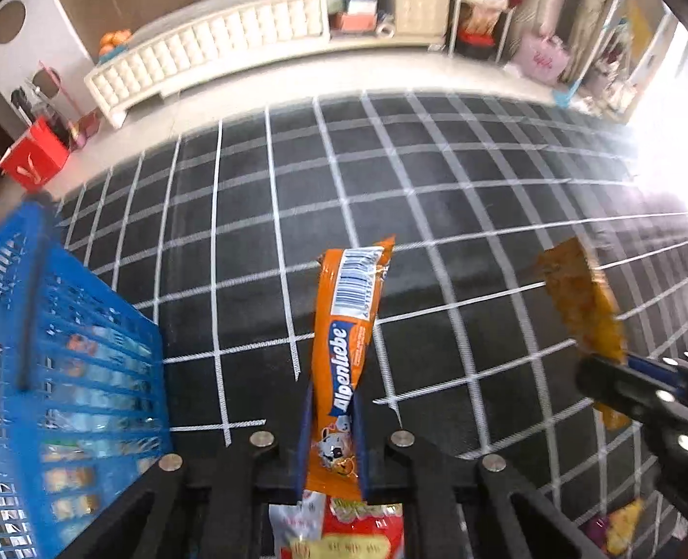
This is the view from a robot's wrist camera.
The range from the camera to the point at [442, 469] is 6.3cm.
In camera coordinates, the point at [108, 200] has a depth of 23.2cm.
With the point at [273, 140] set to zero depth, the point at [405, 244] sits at -4.8cm.
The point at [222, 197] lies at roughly 21.6cm from the camera.
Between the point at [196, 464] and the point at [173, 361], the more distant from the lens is the point at [173, 361].
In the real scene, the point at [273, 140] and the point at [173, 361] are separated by 19.6cm, point to point.
